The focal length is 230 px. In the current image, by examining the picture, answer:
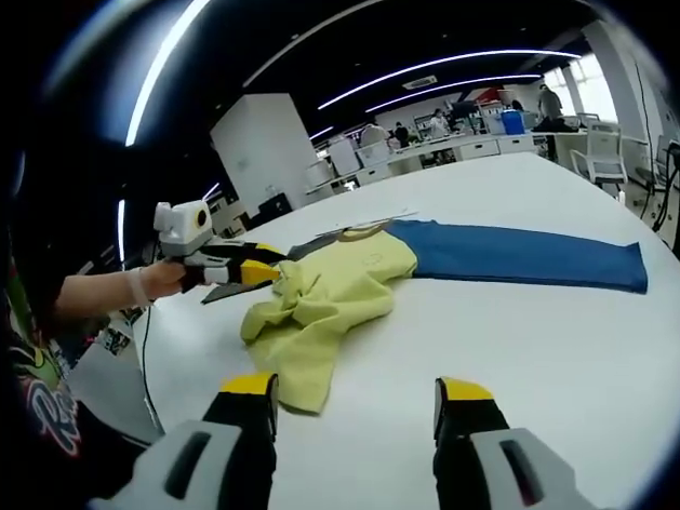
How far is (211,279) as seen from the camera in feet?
0.833

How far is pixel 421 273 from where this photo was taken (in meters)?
0.257

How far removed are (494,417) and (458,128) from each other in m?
5.974

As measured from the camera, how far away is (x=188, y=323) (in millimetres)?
468

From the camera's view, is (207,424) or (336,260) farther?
(336,260)

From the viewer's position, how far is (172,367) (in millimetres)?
304

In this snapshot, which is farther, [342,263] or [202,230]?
[342,263]

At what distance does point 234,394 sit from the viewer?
0.251 feet

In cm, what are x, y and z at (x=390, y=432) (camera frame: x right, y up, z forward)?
(3.2, -11.6, 11.3)

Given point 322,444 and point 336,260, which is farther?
point 336,260

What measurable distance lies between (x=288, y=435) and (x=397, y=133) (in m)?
5.839

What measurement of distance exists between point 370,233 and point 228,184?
11.501ft

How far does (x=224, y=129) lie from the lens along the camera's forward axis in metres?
2.687

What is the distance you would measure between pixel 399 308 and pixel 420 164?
451.6 centimetres

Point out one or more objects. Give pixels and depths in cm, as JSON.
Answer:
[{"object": "blue sleeve", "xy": [523, 259], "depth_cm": 19.1}, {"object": "shirt", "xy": [318, 308], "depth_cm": 22.8}]

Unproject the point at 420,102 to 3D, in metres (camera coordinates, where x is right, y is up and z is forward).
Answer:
(2.052, 4.162, 4.841)

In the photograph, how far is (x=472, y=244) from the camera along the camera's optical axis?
0.263 metres

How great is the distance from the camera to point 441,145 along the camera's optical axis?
2187 millimetres
